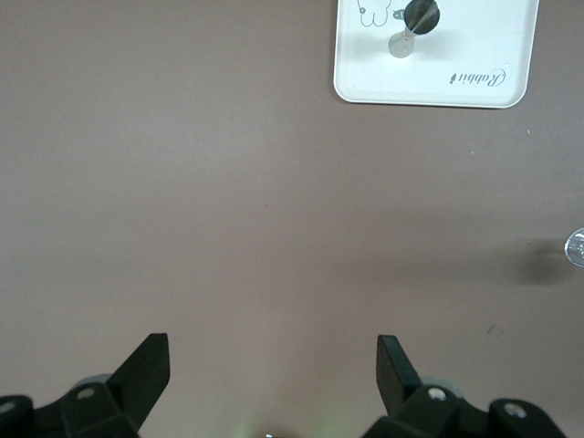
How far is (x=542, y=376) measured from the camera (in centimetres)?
64.3

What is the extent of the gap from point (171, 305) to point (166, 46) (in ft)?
1.501

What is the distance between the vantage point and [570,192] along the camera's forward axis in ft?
1.942

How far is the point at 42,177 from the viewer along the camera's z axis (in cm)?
63.9

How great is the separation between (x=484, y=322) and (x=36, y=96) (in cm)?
89.2

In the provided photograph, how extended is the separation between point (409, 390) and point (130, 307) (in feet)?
2.174

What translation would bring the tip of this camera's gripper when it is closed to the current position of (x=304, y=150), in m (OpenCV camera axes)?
(0.027, -0.187, 0.442)

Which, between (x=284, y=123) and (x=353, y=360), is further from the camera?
(x=353, y=360)

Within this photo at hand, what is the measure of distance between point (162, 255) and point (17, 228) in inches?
11.05

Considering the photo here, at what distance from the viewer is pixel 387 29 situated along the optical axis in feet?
1.865

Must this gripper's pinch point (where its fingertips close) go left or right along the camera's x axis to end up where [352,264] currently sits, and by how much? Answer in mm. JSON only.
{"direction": "right", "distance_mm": 113}

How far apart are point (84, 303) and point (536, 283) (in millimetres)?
832

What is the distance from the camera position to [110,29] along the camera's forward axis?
0.593 meters

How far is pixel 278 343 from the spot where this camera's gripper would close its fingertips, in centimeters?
52.4

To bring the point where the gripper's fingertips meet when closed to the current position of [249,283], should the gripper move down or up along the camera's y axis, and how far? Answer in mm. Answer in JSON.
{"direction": "down", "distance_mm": 48}

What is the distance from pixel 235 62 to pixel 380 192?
328mm

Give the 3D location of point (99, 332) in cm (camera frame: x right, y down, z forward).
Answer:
(-37.7, 21.2, 67.9)

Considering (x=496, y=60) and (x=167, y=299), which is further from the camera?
(x=167, y=299)

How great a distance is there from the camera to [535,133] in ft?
1.907

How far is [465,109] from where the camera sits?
58.1 centimetres

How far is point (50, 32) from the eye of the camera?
0.599 metres

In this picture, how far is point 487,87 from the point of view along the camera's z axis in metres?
0.573

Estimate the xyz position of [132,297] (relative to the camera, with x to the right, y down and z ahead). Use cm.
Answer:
(-30.6, 14.0, 66.4)

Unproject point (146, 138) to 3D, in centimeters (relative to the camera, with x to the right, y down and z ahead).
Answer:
(-26.0, -14.9, 61.8)
